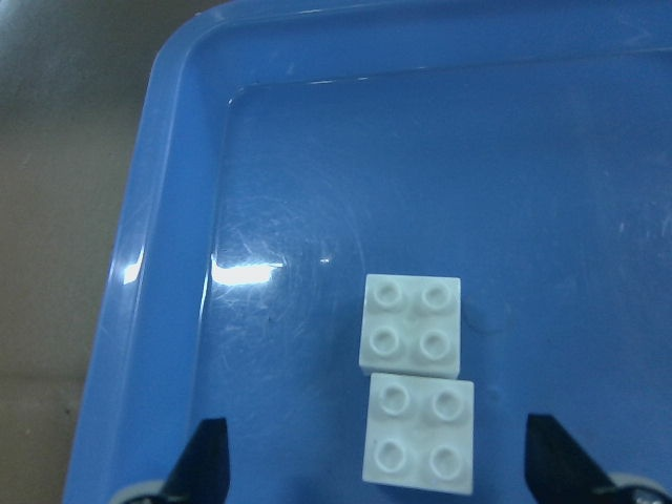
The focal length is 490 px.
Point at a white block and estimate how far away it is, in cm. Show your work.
Position in the image: (421, 417)
Edges: (366, 429), (472, 438)
Span in pixels = √((472 − 366)² + (438 − 429)²) = 106 px
Real span ≈ 3.2 cm
Depth = focal length × real span / span in pixels = 490 × 3.2 / 106 = 14.8 cm
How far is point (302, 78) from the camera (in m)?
0.23
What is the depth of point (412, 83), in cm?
22.2
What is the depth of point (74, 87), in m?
0.25
